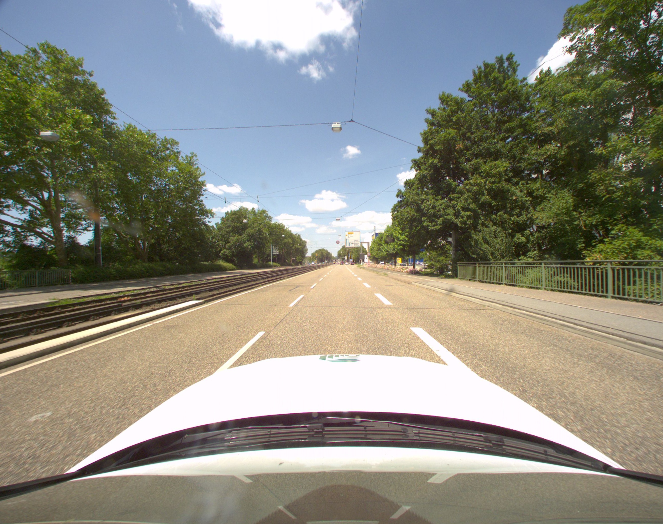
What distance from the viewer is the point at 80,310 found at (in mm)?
7945

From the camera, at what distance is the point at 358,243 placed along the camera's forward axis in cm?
5593

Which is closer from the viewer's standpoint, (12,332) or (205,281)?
(12,332)

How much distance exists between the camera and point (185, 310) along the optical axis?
756cm

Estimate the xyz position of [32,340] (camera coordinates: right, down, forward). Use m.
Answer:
(-6.10, 1.58, 4.98)

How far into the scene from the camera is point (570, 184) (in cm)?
1320

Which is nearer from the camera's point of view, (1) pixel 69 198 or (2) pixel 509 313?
(2) pixel 509 313

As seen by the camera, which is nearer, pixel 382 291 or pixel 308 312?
pixel 308 312

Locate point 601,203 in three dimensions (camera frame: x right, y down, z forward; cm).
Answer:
(1278, -273, 1196)

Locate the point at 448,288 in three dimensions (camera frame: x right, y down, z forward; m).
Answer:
(5.02, 1.26, 11.11)

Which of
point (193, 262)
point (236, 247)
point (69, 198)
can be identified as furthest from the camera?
point (236, 247)

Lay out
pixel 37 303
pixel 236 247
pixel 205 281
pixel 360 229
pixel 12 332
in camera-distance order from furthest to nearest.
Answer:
pixel 236 247 → pixel 360 229 → pixel 205 281 → pixel 37 303 → pixel 12 332

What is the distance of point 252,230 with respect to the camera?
182ft

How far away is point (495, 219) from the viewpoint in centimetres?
1513

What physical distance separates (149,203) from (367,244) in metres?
39.4

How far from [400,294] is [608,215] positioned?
10852 millimetres

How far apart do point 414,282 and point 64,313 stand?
51.2 ft

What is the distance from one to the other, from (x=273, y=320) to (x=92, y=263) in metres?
27.0

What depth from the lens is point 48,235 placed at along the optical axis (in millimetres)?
21236

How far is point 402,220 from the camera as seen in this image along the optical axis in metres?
21.5

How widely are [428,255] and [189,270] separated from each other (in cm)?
5231

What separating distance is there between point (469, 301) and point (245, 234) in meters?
53.6

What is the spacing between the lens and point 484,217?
15325 millimetres
